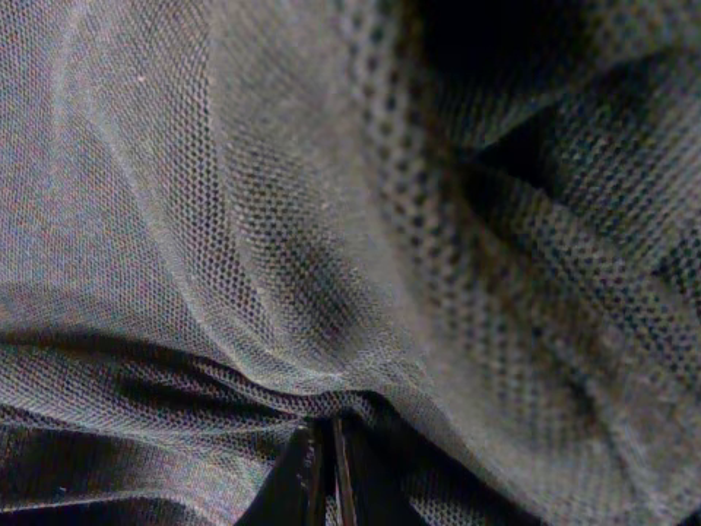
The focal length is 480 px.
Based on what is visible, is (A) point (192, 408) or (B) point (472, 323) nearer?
(B) point (472, 323)

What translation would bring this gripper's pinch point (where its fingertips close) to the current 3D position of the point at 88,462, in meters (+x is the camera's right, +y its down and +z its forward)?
(-0.066, 0.017, 0.025)

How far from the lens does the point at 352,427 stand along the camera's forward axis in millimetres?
83

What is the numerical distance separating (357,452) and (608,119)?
61 mm

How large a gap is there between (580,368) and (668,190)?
28 mm

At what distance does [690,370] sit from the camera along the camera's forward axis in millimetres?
68

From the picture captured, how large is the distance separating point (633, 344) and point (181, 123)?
8.1cm

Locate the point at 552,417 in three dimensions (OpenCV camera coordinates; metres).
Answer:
(0.029, 0.022, 0.068)

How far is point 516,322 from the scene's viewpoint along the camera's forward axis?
0.213ft

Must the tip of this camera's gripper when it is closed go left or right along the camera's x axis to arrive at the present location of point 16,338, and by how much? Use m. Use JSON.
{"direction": "left", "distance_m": 0.083}

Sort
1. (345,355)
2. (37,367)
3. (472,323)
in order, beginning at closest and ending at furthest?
(472,323)
(345,355)
(37,367)

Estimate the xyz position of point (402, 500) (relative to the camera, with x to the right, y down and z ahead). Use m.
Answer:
(0.007, 0.030, 0.060)

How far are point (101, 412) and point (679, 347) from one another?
111 millimetres

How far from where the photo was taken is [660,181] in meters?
0.066

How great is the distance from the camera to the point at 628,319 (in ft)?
0.224

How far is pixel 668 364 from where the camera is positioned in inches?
2.68

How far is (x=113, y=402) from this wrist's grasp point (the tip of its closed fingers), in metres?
0.051

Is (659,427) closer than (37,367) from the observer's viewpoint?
Yes

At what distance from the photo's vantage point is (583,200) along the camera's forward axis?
0.227 feet

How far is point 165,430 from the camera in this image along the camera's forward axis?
0.335 ft

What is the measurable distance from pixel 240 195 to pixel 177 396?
52 millimetres

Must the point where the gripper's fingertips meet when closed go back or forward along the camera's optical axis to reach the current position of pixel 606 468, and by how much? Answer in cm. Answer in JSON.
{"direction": "back", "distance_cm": 2.5}

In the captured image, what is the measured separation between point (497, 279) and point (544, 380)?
1.7 centimetres

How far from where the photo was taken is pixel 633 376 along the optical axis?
6.7 cm

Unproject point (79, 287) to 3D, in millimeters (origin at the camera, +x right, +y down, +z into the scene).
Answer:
(-64, 6, 111)

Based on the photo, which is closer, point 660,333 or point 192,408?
point 660,333

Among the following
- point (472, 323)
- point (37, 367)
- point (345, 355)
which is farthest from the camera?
point (37, 367)
